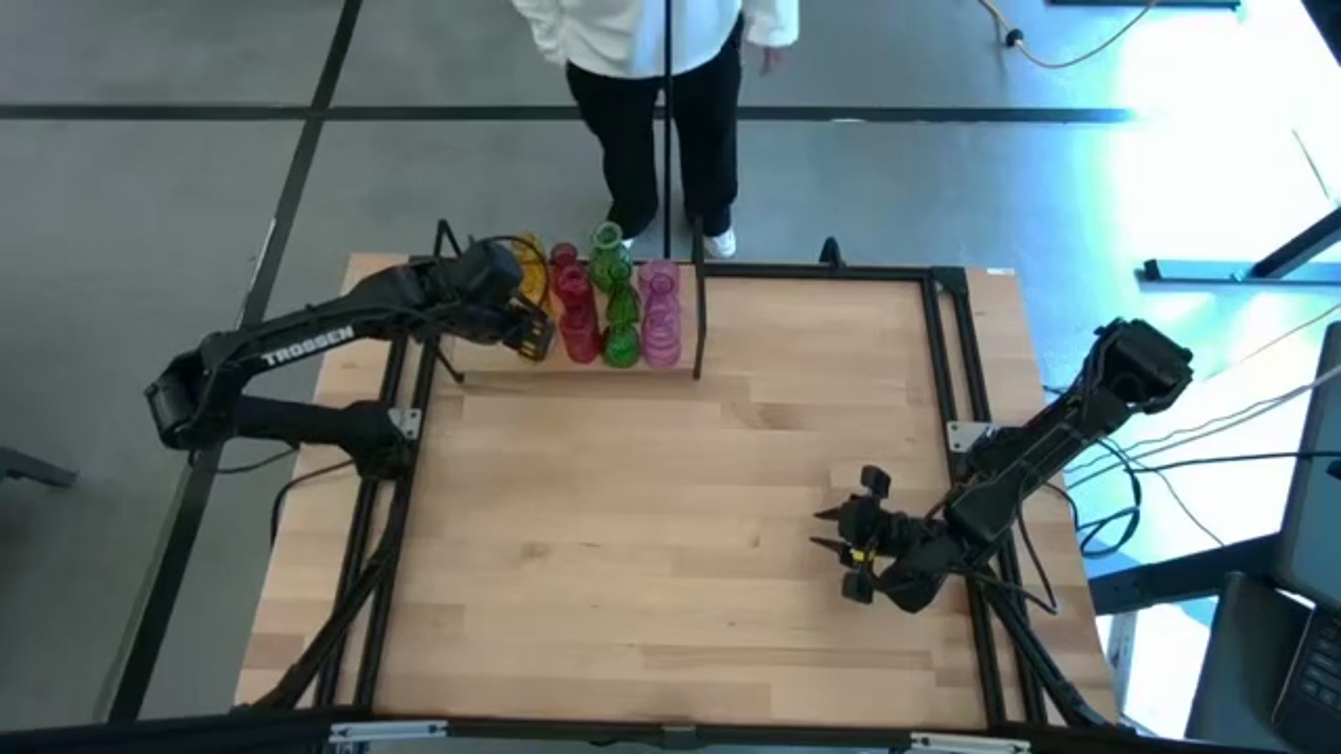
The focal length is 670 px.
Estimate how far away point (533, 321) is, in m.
0.879
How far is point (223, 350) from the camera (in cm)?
67.1
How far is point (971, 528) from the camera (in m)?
0.777
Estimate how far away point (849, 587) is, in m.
0.865
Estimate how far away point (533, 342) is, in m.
0.879
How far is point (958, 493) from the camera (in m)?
0.792
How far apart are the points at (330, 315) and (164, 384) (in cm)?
18.0
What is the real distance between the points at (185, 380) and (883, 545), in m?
0.829
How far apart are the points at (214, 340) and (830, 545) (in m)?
0.780
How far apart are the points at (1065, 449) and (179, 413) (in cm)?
92.8
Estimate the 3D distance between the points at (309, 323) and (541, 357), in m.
0.280
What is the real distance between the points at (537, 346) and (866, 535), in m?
0.487
